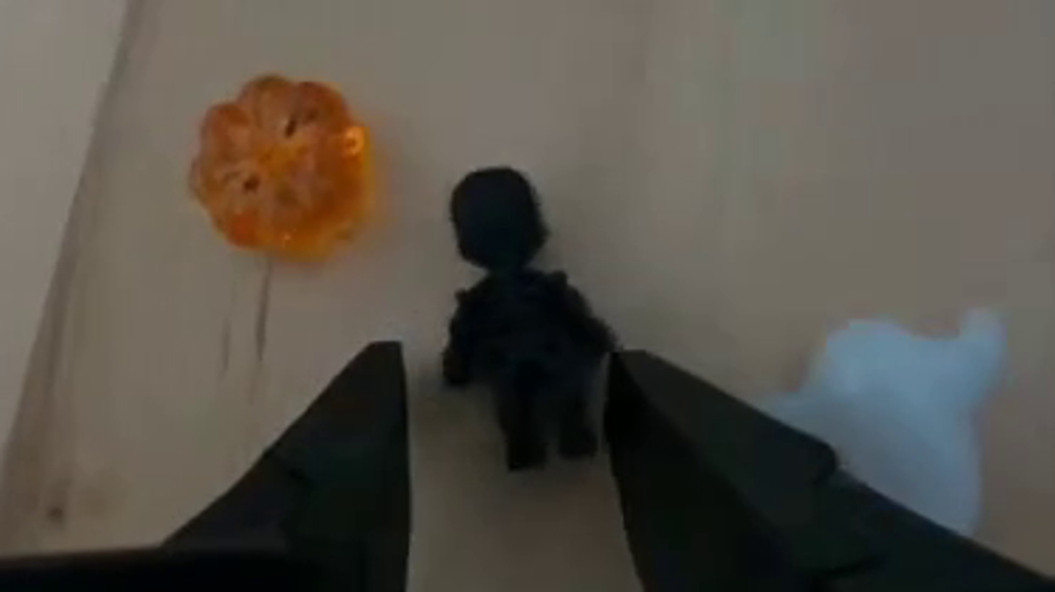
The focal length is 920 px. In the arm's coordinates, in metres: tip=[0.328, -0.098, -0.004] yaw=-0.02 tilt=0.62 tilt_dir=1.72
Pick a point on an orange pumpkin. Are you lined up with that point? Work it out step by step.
Orange pumpkin: pixel (280, 167)
Going straight down, the gripper lands at: (555, 396)
Gap right in the image: about -0.034 m
Gap up in the image: about 0.028 m
Image right, in the arm's axes = (cos(yaw), sin(yaw)) = (cos(-0.02), sin(-0.02)) = (1.000, -0.020)
Image up, in the arm's axes = (-sin(yaw), cos(yaw)) = (0.020, 1.000)
Move = gap right * image right + gap up * image up = -0.034 * (1.000, -0.020) + 0.028 * (0.020, 1.000) = (-0.033, 0.029) m
Goal = tip + move = (0.328, -0.098) + (-0.033, 0.029) = (0.295, -0.069) m
Length of the move = sqrt((-0.033)^2 + 0.029^2) = 0.044 m
Lined up (within 0.02 m)? 0.044 >= 0.02, so no
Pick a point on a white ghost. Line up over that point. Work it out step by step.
White ghost: pixel (889, 412)
Going straight down, the gripper lands at: (555, 396)
Gap right in the image: about 0.038 m
Gap up in the image: about -0.003 m
Image right, in the arm's axes = (cos(yaw), sin(yaw)) = (cos(-0.02), sin(-0.02)) = (1.000, -0.020)
Image up, in the arm's axes = (-sin(yaw), cos(yaw)) = (0.020, 1.000)
Move = gap right * image right + gap up * image up = 0.038 * (1.000, -0.020) + (-0.003) * (0.020, 1.000) = (0.038, -0.004) m
Goal = tip + move = (0.328, -0.098) + (0.038, -0.004) = (0.366, -0.102) m
Length of the move = sqrt(0.038^2 + (-0.004)^2) = 0.038 m
Lined up already (within 0.02 m)? 0.038 >= 0.02, so no
